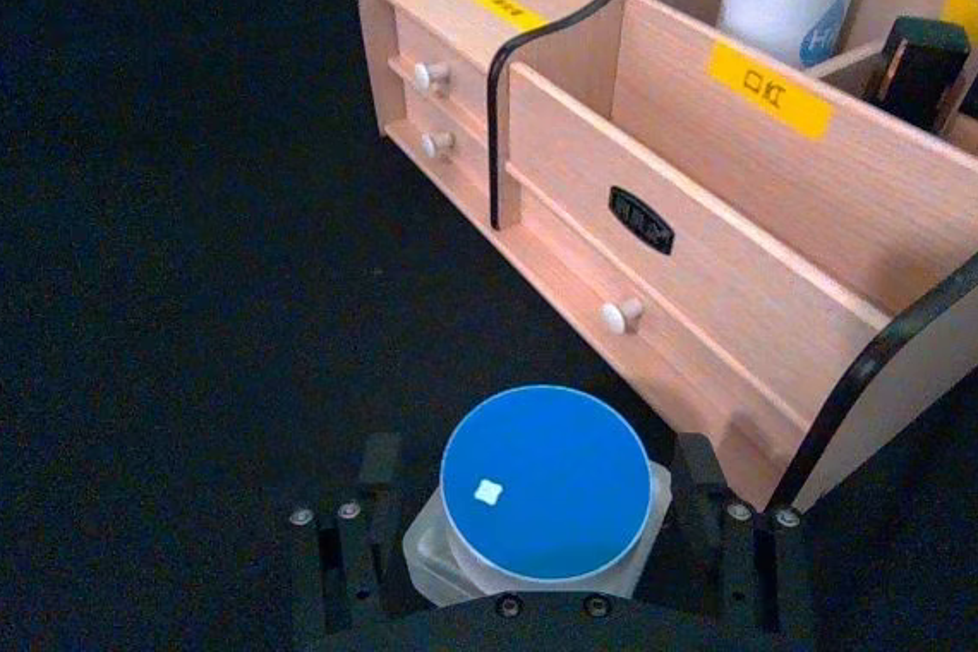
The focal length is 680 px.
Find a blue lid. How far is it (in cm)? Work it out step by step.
Location: (548, 481)
Opposite edges: (441, 483), (651, 483)
Size in the image = 651 − 441 = 210 px
Real size ≈ 4.4 cm
Depth = focal length × real size / size in the image = 680 × 4.4 / 210 = 14.2 cm
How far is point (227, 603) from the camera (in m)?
0.202
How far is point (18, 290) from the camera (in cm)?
29.4
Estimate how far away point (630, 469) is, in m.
0.143
